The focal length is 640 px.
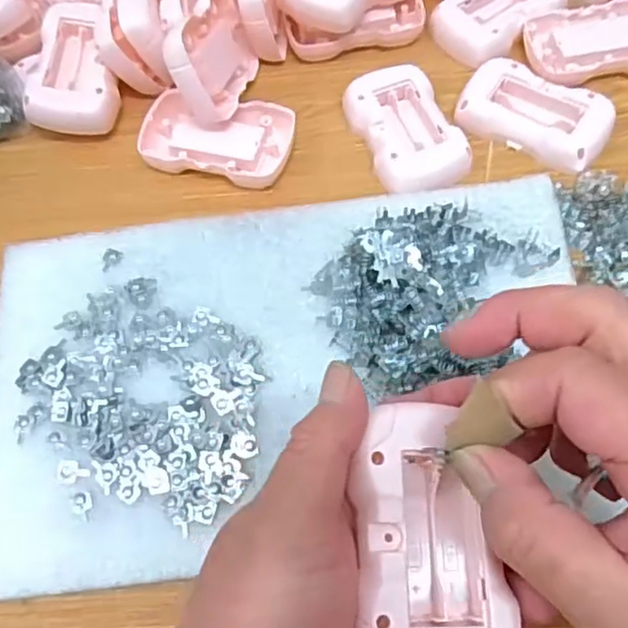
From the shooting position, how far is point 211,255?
1.143 feet

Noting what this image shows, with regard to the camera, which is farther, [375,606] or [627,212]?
[627,212]

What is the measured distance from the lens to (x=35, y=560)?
28.1 centimetres

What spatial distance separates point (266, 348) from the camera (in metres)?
0.320

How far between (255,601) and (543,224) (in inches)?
10.17

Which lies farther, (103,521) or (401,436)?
(103,521)

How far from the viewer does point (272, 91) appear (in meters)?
0.416

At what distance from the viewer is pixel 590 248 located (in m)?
0.343

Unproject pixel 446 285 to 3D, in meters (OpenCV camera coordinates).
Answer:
(0.065, -0.014, 0.317)

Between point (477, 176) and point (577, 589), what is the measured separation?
0.867 ft

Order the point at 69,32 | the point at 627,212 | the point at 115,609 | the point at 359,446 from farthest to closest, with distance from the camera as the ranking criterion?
1. the point at 69,32
2. the point at 627,212
3. the point at 115,609
4. the point at 359,446

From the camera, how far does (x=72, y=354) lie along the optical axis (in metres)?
0.324

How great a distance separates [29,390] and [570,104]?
0.339 meters

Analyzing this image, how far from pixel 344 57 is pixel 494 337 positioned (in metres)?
0.294

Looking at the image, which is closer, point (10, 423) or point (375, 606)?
point (375, 606)

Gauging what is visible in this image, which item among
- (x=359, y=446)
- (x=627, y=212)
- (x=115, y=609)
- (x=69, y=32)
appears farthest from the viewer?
(x=69, y=32)

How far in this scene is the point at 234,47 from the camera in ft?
1.329

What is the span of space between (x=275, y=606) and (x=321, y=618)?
0.014m

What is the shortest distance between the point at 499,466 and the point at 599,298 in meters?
0.057

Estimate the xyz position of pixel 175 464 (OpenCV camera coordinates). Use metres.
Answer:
(-0.064, 0.070, 0.294)

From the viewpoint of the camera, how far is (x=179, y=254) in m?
0.351

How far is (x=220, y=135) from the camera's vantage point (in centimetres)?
37.9

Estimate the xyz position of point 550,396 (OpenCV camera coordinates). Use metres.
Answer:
(0.065, 0.023, 0.176)
